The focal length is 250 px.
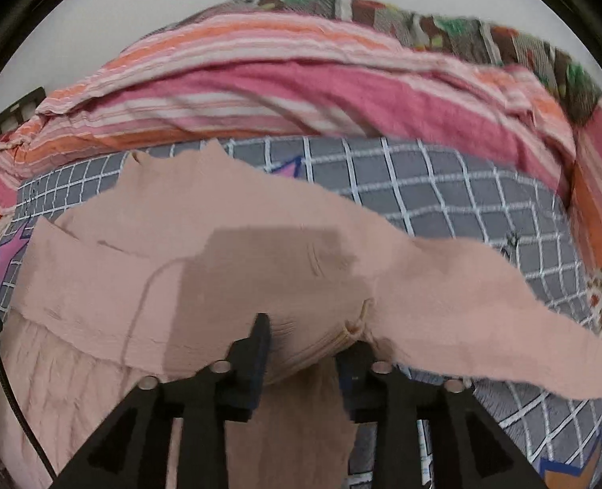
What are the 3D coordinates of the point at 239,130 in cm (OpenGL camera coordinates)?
(-7.8, 14.5, -28.2)

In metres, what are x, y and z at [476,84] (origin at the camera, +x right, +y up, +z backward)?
(0.222, 0.210, -0.203)

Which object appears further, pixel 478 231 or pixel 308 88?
pixel 308 88

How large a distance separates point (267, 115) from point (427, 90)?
0.20 m

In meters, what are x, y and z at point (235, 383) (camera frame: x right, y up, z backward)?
(-0.022, -0.046, -0.071)

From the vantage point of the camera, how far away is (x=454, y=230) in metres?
0.19

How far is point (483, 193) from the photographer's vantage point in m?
0.20

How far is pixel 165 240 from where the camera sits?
0.19m

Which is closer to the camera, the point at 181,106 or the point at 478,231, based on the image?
the point at 478,231

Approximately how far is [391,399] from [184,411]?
0.06 meters

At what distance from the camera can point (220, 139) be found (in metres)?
0.27

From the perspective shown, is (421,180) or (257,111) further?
(257,111)

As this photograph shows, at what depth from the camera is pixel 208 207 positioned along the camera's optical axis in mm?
213

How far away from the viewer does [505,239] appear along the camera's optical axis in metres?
0.18

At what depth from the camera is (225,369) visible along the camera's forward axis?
7.4 centimetres

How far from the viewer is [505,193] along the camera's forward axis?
197mm

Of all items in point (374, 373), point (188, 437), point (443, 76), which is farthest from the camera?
point (443, 76)

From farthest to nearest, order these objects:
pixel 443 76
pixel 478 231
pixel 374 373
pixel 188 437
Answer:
pixel 443 76, pixel 478 231, pixel 374 373, pixel 188 437

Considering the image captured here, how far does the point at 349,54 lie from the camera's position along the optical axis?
0.705ft

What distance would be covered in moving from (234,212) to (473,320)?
0.651ft

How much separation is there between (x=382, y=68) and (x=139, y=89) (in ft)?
1.07

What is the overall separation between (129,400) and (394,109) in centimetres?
31.4

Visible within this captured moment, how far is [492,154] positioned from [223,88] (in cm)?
34.3
